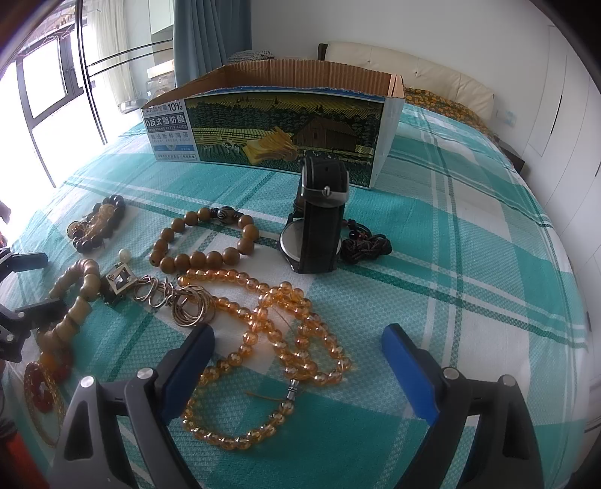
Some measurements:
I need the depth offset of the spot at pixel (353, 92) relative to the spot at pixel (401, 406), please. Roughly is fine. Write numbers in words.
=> forty millimetres
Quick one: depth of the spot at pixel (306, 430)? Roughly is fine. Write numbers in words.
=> eighty-four millimetres
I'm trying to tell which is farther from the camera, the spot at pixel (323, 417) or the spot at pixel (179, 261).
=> the spot at pixel (179, 261)
